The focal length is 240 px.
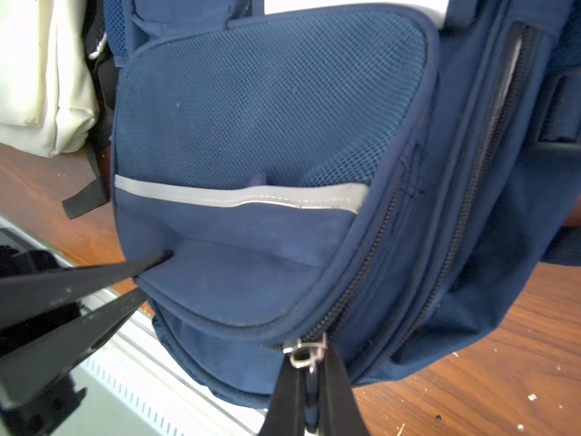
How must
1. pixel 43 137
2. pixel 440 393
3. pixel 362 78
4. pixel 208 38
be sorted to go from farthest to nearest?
pixel 43 137 > pixel 440 393 > pixel 208 38 > pixel 362 78

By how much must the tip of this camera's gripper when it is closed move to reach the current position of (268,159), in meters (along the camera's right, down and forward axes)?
(-0.013, -0.077, 0.024)

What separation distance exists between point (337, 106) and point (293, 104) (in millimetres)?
23

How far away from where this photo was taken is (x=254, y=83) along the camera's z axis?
12.9 cm

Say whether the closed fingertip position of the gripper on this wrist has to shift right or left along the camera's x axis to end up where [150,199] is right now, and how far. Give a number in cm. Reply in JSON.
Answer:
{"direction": "left", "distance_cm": 9.8}

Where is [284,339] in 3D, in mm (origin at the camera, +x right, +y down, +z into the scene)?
(-2, 46, 100)

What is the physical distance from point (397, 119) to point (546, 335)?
207 mm

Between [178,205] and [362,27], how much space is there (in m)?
0.131

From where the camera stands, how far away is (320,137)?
0.338 ft

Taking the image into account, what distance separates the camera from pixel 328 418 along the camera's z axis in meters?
0.060

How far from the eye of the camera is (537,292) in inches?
6.96

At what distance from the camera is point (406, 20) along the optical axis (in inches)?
3.69

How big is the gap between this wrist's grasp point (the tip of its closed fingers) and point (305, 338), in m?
0.007

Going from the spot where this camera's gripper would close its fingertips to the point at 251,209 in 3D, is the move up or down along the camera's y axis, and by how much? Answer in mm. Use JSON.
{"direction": "up", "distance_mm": 54}

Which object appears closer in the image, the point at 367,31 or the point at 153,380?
the point at 367,31

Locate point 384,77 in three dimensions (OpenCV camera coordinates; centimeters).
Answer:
(3.6, -5.0, 9.2)

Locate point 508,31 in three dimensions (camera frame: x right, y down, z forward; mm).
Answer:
(91, -73, 99)

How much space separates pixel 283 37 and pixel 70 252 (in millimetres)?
395

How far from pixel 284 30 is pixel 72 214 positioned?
36.5 centimetres

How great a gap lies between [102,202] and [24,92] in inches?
4.99

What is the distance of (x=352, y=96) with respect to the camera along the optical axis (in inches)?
3.82

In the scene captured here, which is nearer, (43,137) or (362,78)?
(362,78)

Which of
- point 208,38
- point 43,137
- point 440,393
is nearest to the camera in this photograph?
point 208,38

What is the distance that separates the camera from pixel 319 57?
0.109 metres

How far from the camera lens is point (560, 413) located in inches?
6.73

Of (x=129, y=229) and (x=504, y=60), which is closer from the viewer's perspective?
(x=504, y=60)

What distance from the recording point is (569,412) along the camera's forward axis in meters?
0.169
